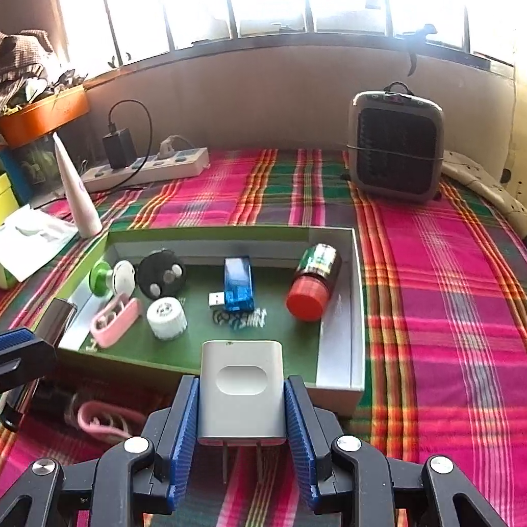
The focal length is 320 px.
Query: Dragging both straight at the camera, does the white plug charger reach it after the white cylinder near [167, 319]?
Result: no
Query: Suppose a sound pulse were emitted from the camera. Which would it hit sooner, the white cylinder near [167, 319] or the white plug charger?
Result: the white plug charger
